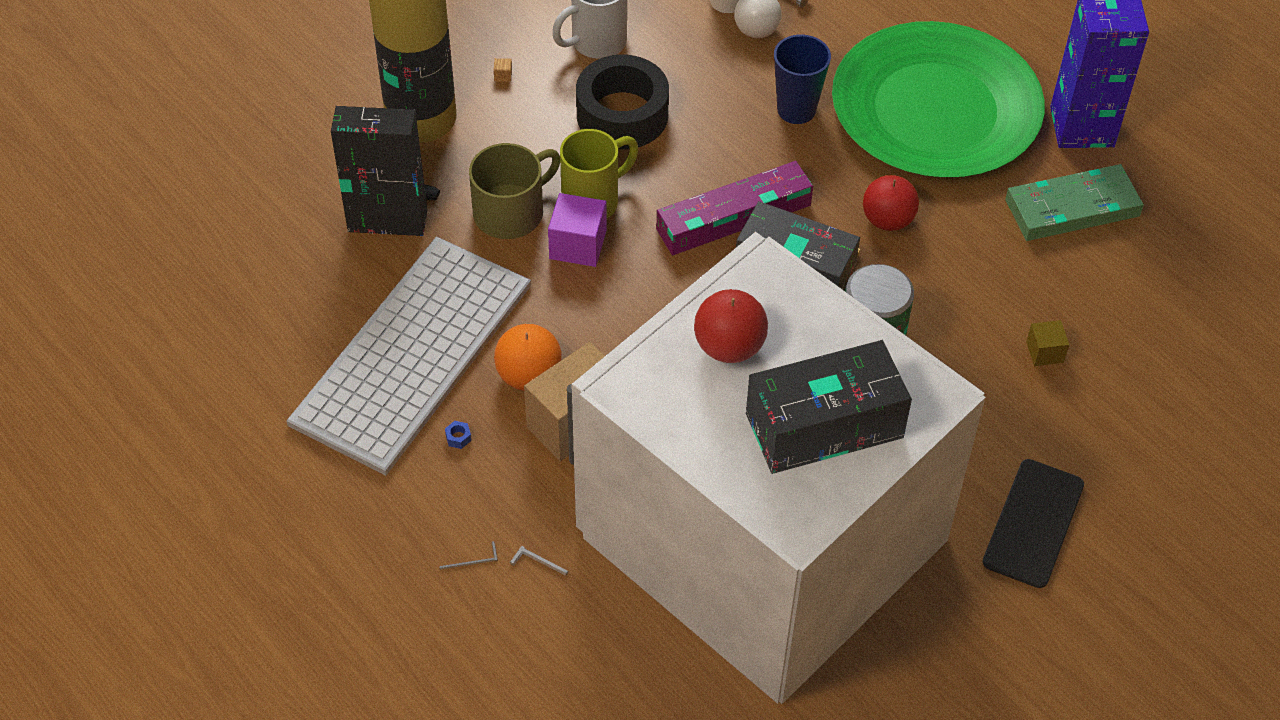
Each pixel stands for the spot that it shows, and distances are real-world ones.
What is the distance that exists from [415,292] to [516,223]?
0.481 feet

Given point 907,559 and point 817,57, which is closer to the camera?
point 907,559

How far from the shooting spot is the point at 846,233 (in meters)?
2.279

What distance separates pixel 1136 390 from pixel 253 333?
0.998 metres

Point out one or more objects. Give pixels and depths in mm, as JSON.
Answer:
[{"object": "ball", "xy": [758, 17], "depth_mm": 2512}]

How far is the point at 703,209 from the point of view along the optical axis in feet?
7.683

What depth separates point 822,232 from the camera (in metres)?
2.279

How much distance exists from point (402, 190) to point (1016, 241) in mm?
723

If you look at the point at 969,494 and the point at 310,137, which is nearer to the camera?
the point at 969,494

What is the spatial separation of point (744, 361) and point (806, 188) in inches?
19.20

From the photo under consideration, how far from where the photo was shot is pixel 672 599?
2047 mm

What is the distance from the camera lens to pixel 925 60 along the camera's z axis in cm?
253.0

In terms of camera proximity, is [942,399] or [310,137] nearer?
[942,399]

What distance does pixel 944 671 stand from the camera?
203.6 centimetres

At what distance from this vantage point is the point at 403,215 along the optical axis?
233.3cm

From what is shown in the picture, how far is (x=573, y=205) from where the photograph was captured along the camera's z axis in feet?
7.608

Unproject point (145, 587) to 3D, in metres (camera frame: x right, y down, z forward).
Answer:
(-0.515, 0.237, 2.084)

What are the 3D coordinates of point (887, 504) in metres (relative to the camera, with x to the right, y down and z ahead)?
(0.232, 0.135, 1.874)
